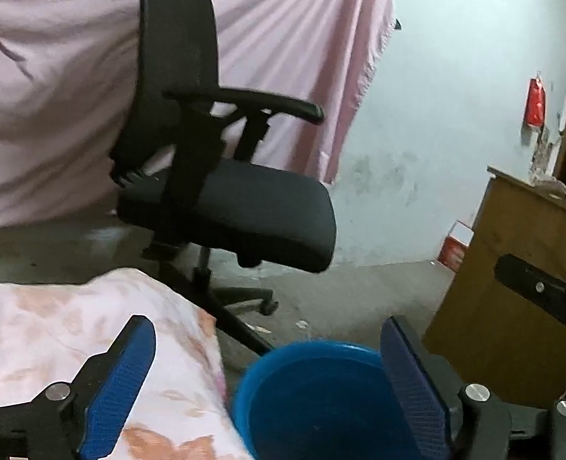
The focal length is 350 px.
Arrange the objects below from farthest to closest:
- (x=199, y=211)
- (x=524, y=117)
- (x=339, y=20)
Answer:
(x=524, y=117) → (x=339, y=20) → (x=199, y=211)

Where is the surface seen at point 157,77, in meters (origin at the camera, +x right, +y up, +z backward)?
(-0.215, 0.265, -0.539)

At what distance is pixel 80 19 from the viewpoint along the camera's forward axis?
671 millimetres

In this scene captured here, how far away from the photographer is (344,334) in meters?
1.229

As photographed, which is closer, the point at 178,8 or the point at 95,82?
the point at 178,8

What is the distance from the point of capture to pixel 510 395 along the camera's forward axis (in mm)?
589

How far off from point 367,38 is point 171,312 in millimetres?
1093

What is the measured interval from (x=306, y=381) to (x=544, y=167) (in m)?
3.645

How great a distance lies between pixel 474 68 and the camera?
1619 mm

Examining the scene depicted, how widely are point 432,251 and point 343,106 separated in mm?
1378

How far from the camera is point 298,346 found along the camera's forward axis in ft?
1.321

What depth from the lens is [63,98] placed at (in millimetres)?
737

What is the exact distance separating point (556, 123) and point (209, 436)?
3.893m

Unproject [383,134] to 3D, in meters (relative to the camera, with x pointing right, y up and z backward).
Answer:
(0.445, 0.419, -1.461)

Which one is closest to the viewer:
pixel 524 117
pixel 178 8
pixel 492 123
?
pixel 178 8

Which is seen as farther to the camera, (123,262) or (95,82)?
(123,262)

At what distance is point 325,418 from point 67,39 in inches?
39.56

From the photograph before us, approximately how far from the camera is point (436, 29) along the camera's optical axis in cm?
136.4

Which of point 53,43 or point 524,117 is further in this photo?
point 524,117

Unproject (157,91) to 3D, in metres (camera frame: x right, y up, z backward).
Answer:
(-0.215, 0.240, -0.544)

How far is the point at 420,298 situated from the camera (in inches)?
65.34

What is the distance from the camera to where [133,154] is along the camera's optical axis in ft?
1.926

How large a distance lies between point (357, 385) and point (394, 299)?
123.4cm
